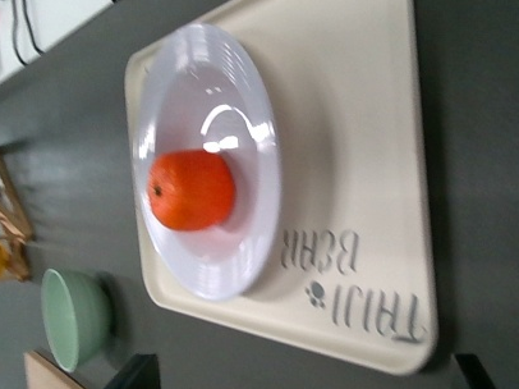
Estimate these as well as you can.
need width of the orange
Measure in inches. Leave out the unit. 2.7
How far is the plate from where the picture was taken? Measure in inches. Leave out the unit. 17.4
